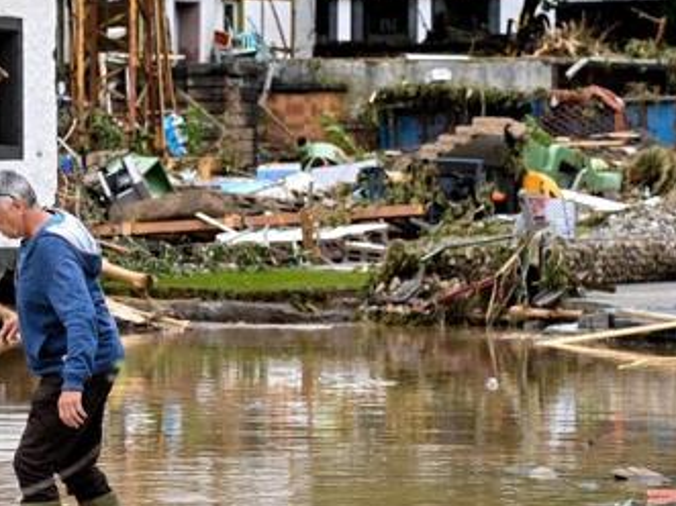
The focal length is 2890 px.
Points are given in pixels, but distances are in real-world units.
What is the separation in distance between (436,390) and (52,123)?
10.3 metres

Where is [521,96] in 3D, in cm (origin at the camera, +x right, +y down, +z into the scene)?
(319, -271, 5017)

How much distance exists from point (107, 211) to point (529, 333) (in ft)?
38.8

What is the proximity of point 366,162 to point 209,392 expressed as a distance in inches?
959

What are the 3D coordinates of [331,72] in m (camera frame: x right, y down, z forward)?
(-0.11, -3.31, 52.96)

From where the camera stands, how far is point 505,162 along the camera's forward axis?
4299 centimetres

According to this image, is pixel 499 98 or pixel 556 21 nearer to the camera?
pixel 499 98

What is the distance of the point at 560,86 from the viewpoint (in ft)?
170

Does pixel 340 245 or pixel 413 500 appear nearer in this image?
pixel 413 500

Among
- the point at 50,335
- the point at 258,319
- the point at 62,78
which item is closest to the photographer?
the point at 50,335

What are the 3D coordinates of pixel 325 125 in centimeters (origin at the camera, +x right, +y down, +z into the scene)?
(-22, -227, 5141)

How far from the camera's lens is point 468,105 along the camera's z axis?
50.1 metres

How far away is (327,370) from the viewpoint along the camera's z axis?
2364cm

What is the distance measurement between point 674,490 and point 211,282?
18.0 metres

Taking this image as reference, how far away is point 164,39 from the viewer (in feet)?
149

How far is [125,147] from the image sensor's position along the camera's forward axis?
42.5 m

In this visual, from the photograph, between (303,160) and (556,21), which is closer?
(303,160)

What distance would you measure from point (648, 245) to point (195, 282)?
5.06 metres

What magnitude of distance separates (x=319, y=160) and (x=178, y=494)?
109 ft

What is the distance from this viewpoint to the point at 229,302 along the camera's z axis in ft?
100

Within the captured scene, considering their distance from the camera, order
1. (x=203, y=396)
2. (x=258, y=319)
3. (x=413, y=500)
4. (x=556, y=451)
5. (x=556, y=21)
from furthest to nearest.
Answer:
(x=556, y=21) → (x=258, y=319) → (x=203, y=396) → (x=556, y=451) → (x=413, y=500)

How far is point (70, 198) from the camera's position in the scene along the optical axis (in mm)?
34585

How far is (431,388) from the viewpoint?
2177 cm
